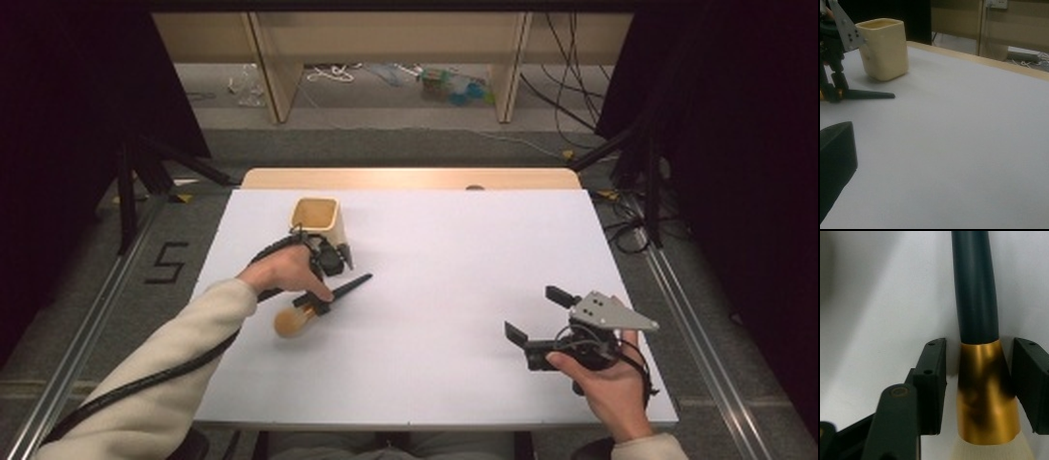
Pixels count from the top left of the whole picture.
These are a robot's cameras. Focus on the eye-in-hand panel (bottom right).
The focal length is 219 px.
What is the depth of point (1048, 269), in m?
0.097
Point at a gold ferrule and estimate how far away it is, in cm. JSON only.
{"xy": [985, 391], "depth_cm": 8.2}
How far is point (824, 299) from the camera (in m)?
0.105
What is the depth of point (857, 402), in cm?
12.1
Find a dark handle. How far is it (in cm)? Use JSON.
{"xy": [974, 281], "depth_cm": 7.8}
